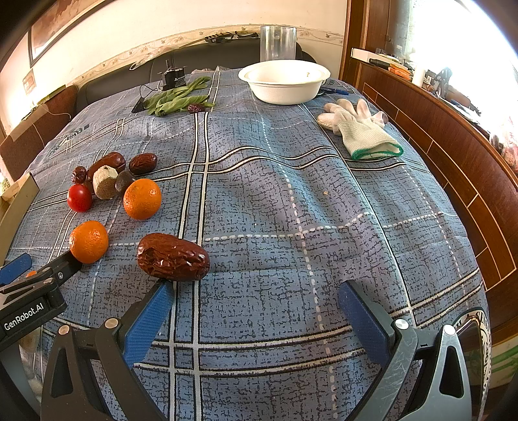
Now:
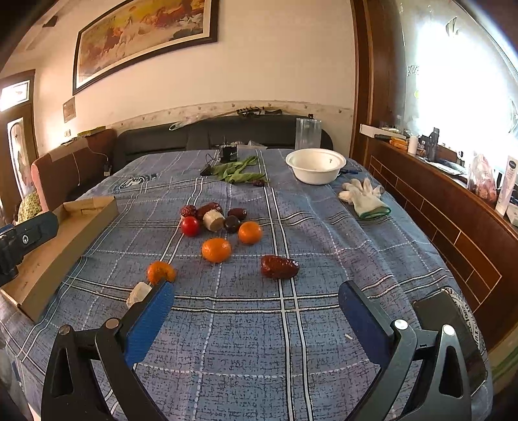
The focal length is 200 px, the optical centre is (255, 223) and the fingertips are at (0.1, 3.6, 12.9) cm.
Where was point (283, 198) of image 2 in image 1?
[219, 125]
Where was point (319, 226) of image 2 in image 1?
[272, 175]
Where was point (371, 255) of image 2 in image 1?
[370, 249]
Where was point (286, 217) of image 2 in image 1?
[218, 158]
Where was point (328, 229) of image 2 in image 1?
[288, 182]
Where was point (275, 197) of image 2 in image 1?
[207, 125]
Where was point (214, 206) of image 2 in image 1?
[111, 158]
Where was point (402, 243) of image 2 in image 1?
[424, 215]
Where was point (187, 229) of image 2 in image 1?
[73, 204]
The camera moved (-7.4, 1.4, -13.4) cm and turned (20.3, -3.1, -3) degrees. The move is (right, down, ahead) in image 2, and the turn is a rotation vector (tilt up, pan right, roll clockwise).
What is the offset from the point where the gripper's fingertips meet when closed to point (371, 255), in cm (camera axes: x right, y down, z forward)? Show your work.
In image 1: (370, 249)
Lens distortion: noticeable, but triangulation still works here
Without the rotation = (370, 249) rotated by (-20.3, 3.1, 3) degrees = (397, 338)
Parallax in y = 338 - 255 = 83 px
Pixels from centre = 338 - 223 = 115 px
Depth = (focal length · move down - pixels from centre · move ahead) / parallax = (200 · 1.4 - 115 · (-13.4)) / 83 = (280 - (-1541)) / 83 = 1821 / 83 = 21.9 cm
Right of the camera ≈ 14.6 cm
Down from the camera ≈ 4.0 cm
From the fingertips = (right, down, depth) - fingertips = (14.6, 4.0, 21.9) - (0.1, 3.6, 12.9) = (14.5, 0.4, 9.0) cm
Between the fingers? no
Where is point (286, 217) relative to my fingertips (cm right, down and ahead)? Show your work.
In image 1: (218, 158)
Lens distortion: small
Without the rotation = (218, 158) rotated by (-20.3, 3.1, 3) degrees = (232, 230)
Parallax in x = 232 - 286 = -54 px
Pixels from centre = 232 - 255 = -23 px
Depth = (focal length · move right - pixels from centre · move ahead) / parallax = (200 · (-7.4) - (-23) · (-13.4)) / (-54) = (-1480 - 308.2) / (-54) = -1788.2 / (-54) = 33.1 cm
Right of the camera = (x - centre x) · depth / focal length = (286 - 255) · 33.1 / 200 = 5.1 cm
Down from the camera = (y - centre y) · depth / focal length = (217 - 223) · 33.1 / 200 = -1.0 cm
From the fingertips = (right, down, depth) - fingertips = (5.1, -1.0, 33.1) - (0.1, 3.6, 12.9) = (5.0, -4.6, 20.2) cm
Between the fingers? no
